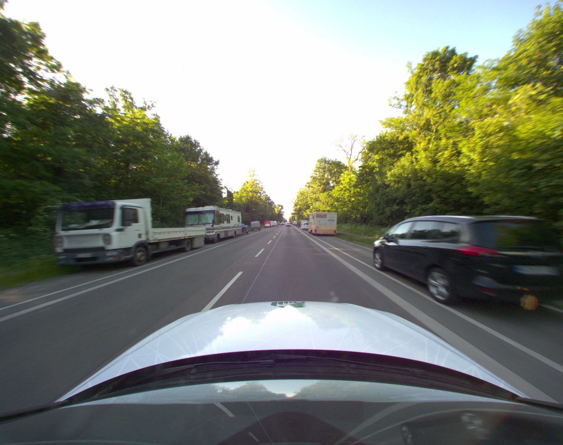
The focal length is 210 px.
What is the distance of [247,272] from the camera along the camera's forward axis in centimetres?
657

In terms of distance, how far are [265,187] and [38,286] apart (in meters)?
72.4

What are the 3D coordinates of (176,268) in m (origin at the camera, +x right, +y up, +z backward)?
(-3.94, -1.68, -7.65)

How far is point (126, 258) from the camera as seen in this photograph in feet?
26.0

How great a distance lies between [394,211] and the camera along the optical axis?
18406 millimetres

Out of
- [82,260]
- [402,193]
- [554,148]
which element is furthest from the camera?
[402,193]

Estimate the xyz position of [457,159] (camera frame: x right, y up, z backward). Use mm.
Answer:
(11354, 4009, -13921)

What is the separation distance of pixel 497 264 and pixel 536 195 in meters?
9.14

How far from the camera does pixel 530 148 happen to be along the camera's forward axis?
8.55 meters

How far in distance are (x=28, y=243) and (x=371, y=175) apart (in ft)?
90.7

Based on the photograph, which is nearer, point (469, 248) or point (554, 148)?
point (469, 248)

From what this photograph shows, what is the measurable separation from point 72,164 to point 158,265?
1237 centimetres

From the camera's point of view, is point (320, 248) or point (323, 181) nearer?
point (320, 248)

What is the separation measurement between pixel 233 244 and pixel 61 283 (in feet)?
33.4

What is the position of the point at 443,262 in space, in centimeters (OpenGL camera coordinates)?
(287, -74, -382)

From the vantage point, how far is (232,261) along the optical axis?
28.1ft

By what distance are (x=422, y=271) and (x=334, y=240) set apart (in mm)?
12833

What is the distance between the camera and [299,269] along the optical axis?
268 inches

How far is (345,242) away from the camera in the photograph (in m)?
15.4

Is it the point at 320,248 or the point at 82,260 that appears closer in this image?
the point at 82,260

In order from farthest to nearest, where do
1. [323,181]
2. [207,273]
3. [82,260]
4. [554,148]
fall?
[323,181]
[554,148]
[82,260]
[207,273]

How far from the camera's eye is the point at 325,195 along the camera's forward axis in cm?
5720

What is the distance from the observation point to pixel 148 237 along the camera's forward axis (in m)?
9.17
